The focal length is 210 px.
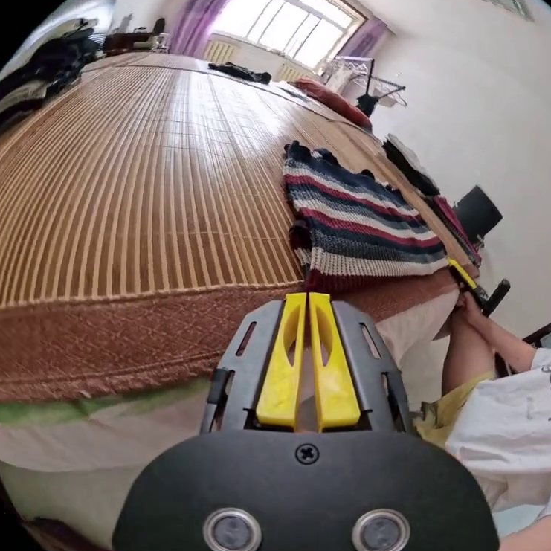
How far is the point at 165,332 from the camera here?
167 millimetres

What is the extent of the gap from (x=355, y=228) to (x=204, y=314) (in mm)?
298

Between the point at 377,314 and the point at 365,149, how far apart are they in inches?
48.12

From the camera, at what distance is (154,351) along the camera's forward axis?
15.4 centimetres

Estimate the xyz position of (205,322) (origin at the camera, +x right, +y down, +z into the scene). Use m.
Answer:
(-0.066, 0.042, 0.189)

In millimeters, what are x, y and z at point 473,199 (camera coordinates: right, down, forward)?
(2630, -1129, 1939)

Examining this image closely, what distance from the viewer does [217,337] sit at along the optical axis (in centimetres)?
18.6

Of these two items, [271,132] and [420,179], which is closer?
[271,132]

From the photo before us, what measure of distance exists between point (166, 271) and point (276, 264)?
13.6cm

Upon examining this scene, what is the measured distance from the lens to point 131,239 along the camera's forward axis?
0.203m

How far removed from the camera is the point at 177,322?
177 mm

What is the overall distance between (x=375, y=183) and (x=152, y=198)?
0.667 metres

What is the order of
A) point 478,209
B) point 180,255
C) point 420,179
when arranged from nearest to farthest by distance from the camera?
1. point 180,255
2. point 420,179
3. point 478,209

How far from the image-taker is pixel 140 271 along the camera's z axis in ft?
0.618

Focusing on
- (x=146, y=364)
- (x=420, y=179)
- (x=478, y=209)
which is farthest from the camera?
(x=478, y=209)

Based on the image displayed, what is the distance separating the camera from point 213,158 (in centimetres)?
36.1

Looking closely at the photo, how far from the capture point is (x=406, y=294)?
392mm

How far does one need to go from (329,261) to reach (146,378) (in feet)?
0.804

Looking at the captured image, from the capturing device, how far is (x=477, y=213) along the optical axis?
6.282 feet

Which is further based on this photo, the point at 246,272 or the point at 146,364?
the point at 246,272

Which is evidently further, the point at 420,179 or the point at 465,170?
the point at 465,170

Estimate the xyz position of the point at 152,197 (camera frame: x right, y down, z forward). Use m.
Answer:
(-0.165, -0.105, 0.248)

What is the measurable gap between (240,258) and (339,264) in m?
0.134
